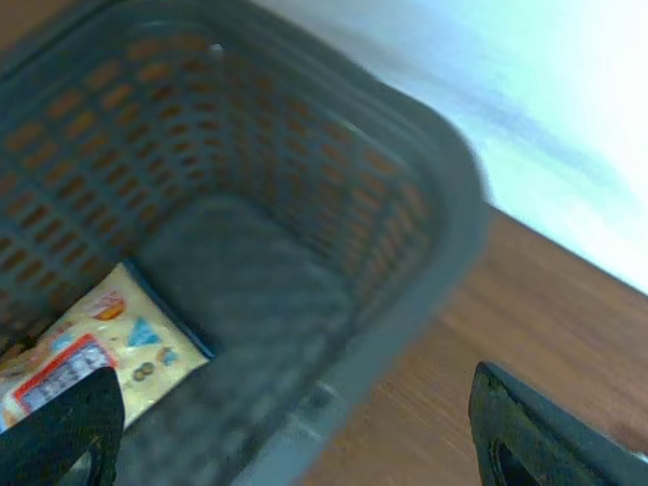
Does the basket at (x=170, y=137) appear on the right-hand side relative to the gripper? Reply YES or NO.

NO

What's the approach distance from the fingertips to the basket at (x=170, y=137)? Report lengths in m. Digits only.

0.359

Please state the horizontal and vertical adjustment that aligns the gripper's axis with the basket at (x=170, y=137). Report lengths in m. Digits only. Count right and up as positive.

[-0.121, -0.052]

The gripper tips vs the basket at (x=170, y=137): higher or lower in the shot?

lower

